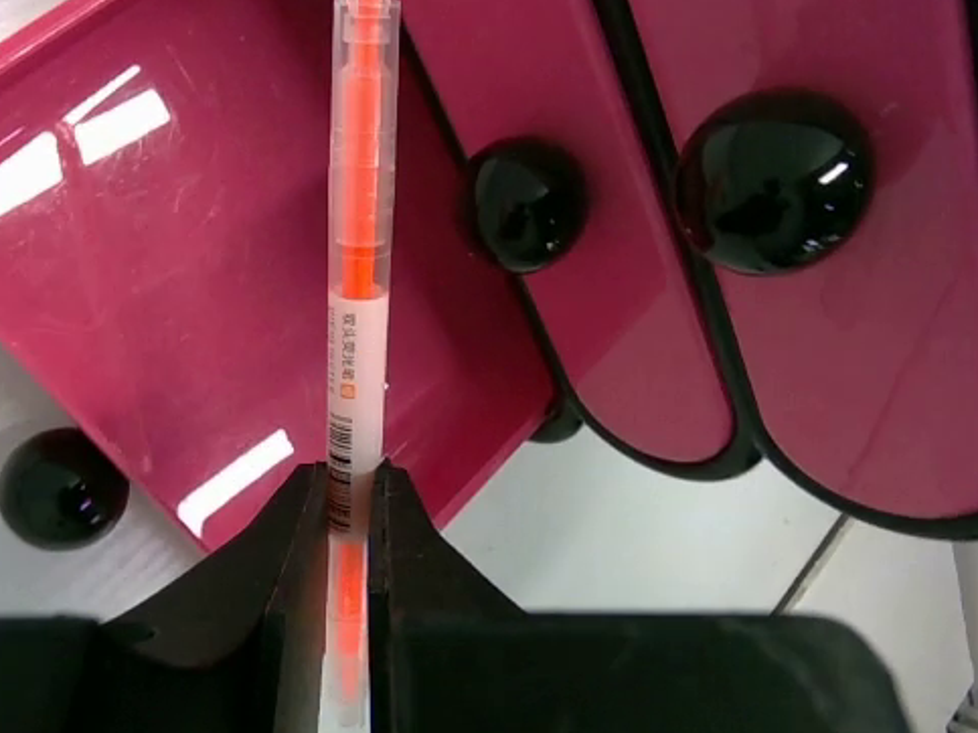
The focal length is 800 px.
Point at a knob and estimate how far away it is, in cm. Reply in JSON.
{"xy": [776, 169], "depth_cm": 12.3}
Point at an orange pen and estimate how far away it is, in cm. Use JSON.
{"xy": [367, 13], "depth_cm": 10.8}
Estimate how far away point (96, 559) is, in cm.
22.3
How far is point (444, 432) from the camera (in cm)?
26.4
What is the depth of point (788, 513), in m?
0.452
